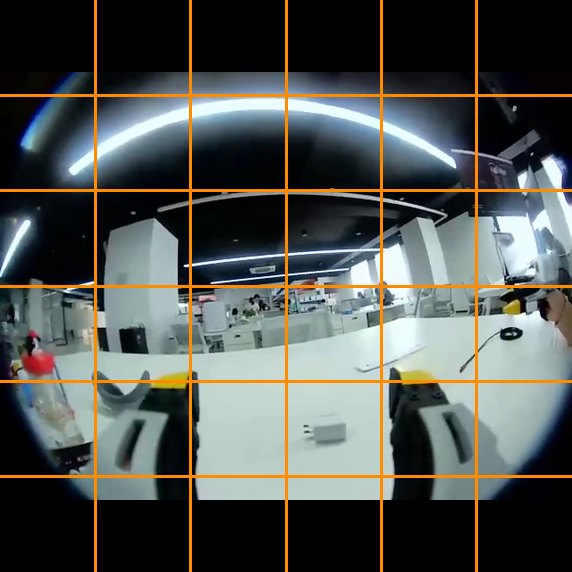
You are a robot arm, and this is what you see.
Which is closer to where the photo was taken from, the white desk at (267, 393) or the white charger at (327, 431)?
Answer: white charger
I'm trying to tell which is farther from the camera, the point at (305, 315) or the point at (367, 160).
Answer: point at (367, 160)
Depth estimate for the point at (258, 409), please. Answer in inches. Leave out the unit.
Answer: 13.1
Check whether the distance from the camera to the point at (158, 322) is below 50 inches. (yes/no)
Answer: no
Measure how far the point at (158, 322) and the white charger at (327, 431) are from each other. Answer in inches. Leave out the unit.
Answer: 114.6
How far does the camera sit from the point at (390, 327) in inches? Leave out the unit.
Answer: 39.6
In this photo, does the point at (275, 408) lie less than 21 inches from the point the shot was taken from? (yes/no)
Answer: yes
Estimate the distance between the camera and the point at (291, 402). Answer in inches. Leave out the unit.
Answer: 14.0
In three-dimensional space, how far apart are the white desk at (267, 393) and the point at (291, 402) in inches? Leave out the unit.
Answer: 3.4
